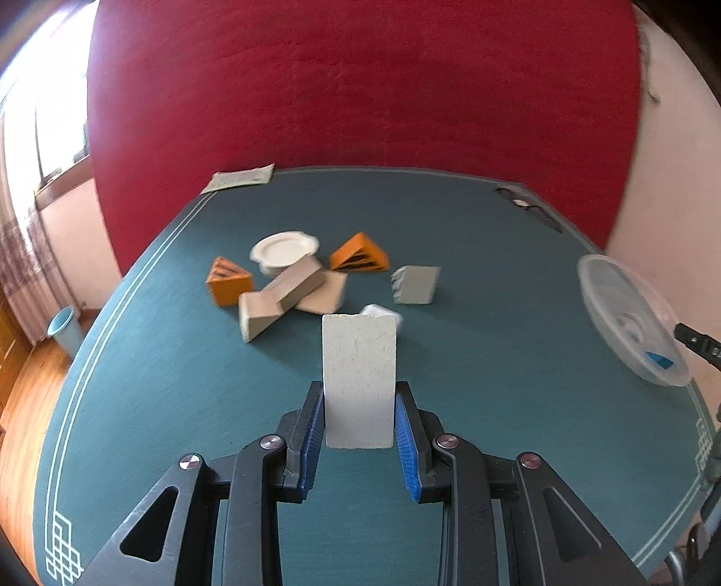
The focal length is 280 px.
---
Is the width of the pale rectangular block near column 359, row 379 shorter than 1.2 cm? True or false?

false

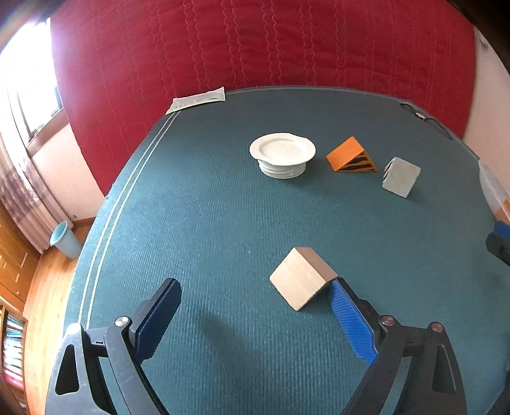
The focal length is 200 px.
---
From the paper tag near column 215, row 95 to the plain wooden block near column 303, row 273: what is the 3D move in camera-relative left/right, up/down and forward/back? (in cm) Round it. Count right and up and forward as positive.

+13, -34, -30

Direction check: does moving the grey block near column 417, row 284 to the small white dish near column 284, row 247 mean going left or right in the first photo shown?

left

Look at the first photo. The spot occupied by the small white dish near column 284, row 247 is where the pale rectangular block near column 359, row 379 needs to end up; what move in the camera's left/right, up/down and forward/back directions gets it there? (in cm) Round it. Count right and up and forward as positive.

-8, +9, +16

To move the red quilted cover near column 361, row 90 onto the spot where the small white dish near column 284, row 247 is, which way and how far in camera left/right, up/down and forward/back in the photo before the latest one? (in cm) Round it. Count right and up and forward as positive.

-8, -41, -18

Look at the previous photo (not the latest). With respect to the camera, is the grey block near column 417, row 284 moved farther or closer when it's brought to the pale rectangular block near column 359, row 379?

closer

